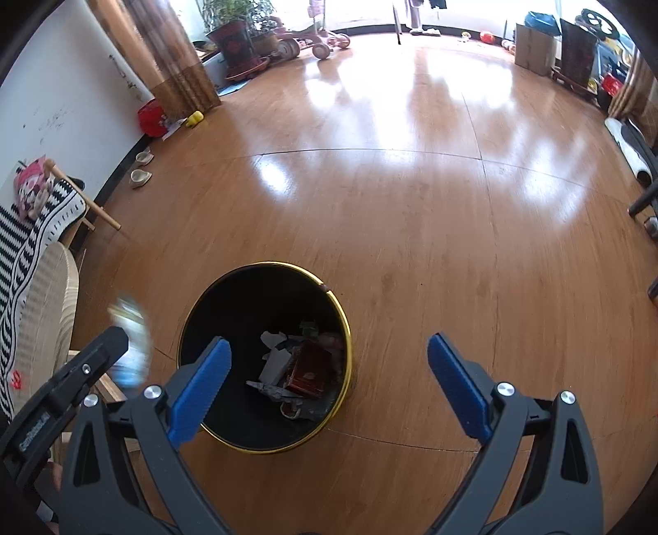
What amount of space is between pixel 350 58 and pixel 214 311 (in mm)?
1941

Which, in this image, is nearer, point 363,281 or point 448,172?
point 363,281

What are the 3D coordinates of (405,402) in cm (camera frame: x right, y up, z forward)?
(14.4, -25.3, 41.8)

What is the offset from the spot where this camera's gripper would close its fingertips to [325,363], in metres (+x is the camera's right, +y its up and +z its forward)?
(-0.009, -0.122, 0.278)

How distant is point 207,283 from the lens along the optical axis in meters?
0.673

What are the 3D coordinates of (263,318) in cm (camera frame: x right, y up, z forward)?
(-11.9, -8.7, 43.3)

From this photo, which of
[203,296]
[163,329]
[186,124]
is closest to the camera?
[203,296]

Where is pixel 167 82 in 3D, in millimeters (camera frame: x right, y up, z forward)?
(-1199, 1380, 1173)

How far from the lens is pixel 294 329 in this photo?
18.65 inches

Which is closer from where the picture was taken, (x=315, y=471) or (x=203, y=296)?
(x=203, y=296)

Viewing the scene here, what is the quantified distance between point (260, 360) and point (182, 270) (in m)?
0.474

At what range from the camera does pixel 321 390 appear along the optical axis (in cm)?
37.2

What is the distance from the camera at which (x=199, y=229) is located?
2.606 feet

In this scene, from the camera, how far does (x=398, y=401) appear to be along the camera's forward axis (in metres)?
0.422

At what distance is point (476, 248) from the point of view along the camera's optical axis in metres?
0.529

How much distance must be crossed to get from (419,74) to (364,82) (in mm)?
334

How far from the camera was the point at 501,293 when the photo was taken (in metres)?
0.466

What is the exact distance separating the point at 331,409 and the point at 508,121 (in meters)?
1.186

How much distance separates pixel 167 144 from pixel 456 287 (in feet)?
6.415

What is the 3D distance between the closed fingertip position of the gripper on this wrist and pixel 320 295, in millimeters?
209

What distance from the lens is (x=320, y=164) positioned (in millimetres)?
789

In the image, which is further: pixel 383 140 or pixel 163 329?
pixel 383 140

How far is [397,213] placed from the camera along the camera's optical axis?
2.054ft

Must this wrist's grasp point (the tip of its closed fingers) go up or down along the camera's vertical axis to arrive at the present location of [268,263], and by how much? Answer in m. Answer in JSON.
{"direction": "up", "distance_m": 0.045}

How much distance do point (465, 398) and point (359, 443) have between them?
43.3 centimetres

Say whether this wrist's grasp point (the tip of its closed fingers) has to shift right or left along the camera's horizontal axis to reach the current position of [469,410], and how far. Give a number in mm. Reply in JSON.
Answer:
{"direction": "right", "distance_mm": 48}

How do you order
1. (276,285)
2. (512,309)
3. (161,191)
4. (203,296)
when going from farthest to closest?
(161,191), (512,309), (276,285), (203,296)
